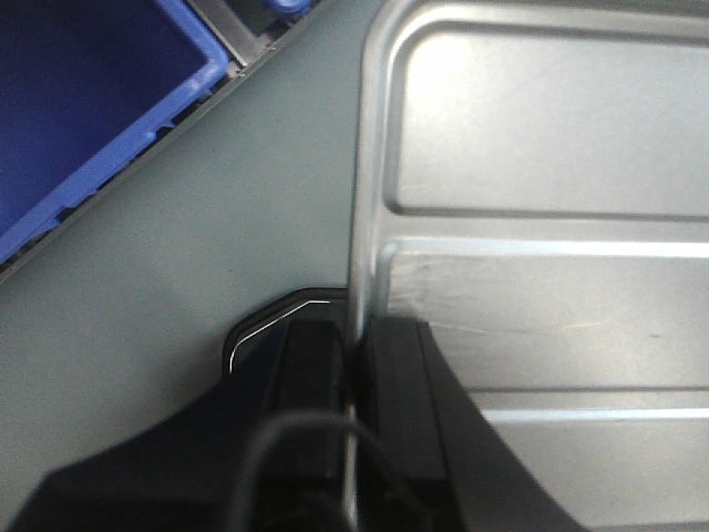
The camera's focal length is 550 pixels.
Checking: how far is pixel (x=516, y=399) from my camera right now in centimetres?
Estimated at 15.5 cm.

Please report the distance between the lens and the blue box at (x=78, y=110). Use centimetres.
Somewhere near 80.1 cm.

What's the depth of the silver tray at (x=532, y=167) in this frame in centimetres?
The camera is 14.0 cm from the silver tray at (x=532, y=167).

